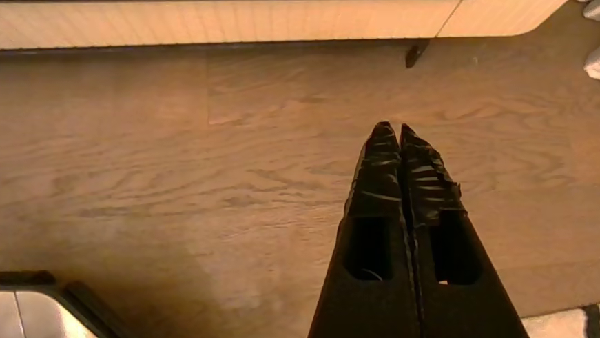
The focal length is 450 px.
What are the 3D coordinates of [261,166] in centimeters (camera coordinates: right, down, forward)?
(-5.9, -0.4, 70.9)

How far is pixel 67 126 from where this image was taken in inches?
28.44

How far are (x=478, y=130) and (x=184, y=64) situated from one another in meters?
0.497

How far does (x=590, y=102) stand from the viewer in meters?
0.736

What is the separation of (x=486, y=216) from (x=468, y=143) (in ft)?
0.415

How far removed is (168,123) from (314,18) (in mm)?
295

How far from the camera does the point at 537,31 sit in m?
0.767

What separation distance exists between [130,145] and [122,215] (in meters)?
0.107

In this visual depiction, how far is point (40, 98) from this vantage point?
0.730 meters

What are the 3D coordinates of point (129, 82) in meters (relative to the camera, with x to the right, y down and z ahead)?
(-0.267, -0.137, 0.735)

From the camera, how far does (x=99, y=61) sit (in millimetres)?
742

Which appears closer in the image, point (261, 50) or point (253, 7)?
point (253, 7)

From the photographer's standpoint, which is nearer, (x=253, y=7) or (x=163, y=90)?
(x=253, y=7)

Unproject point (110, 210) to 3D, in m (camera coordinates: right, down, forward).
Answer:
(-0.278, 0.061, 0.695)

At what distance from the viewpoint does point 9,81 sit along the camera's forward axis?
2.411 ft

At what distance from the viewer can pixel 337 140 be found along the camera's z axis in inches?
28.32

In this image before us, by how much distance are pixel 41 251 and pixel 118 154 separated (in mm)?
170

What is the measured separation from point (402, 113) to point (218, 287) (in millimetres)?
398

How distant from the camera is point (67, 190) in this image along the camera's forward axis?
70.0cm

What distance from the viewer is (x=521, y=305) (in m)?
0.666
